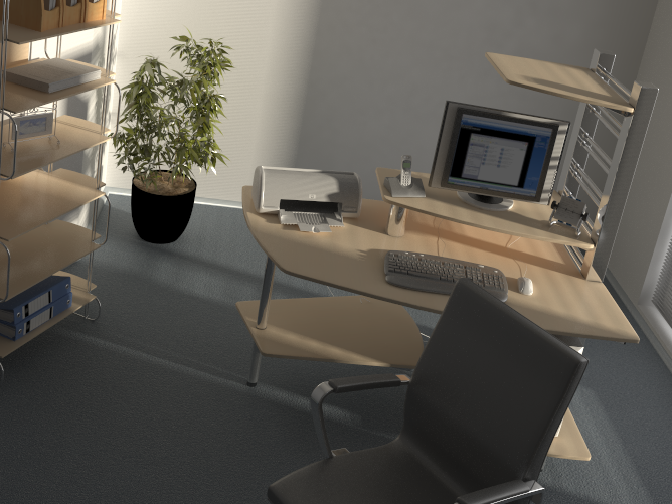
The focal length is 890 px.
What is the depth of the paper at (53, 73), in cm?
344.7
